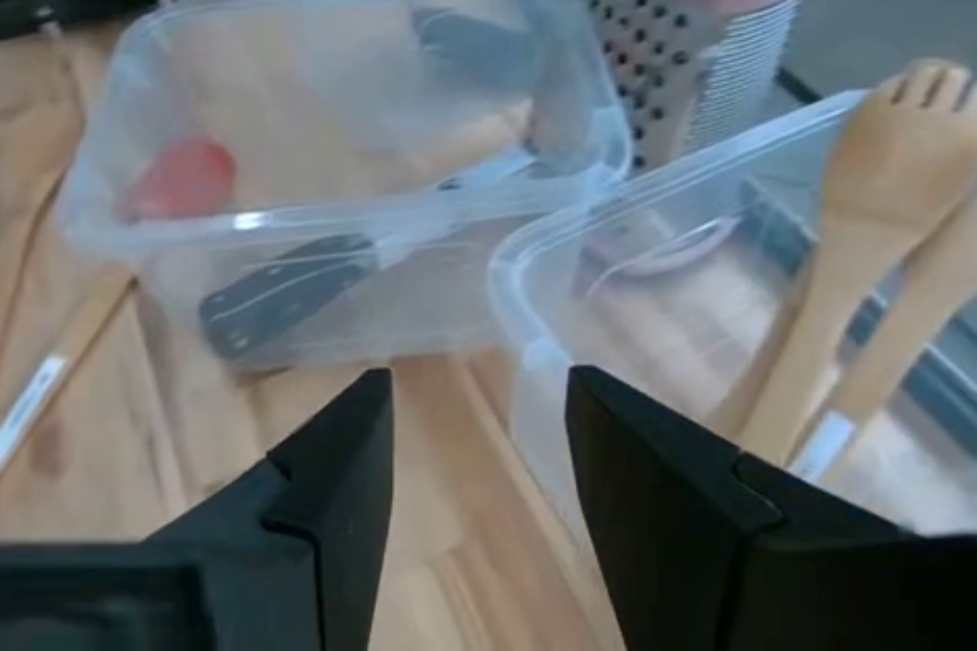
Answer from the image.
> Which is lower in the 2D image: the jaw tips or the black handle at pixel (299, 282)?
the jaw tips
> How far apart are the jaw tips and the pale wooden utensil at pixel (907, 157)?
30.2 cm
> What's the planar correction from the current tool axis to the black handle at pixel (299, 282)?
left: 7.4 cm; down: 6.8 cm
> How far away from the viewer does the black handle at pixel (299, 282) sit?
34.0 cm
